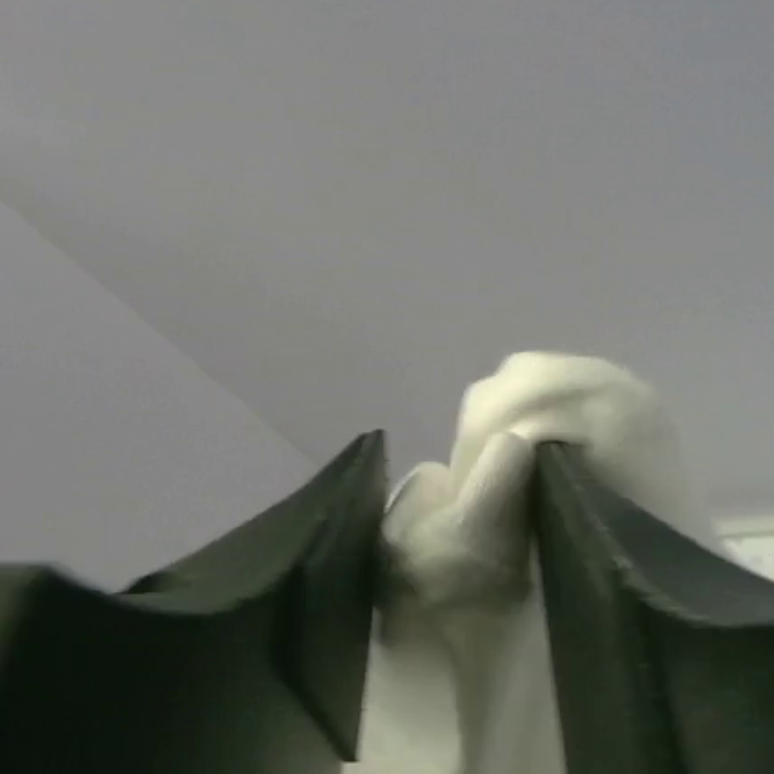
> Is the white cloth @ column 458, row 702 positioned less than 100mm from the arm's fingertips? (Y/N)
Y.
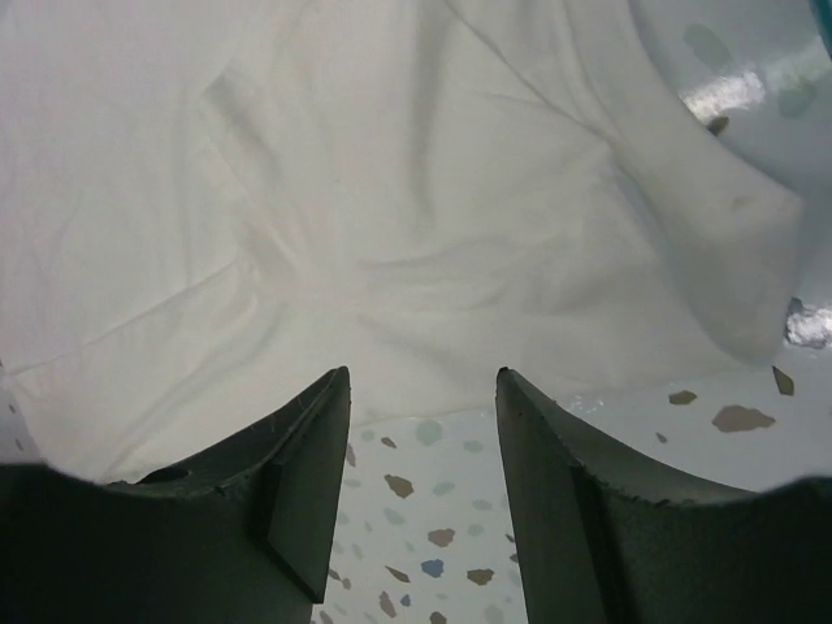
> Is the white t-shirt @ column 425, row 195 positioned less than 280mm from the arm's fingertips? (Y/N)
Y.
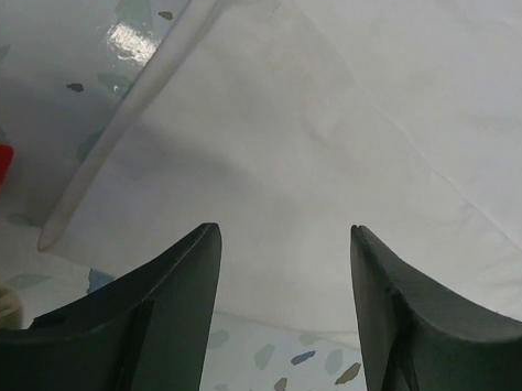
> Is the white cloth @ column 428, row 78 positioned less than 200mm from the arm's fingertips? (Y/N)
Y.
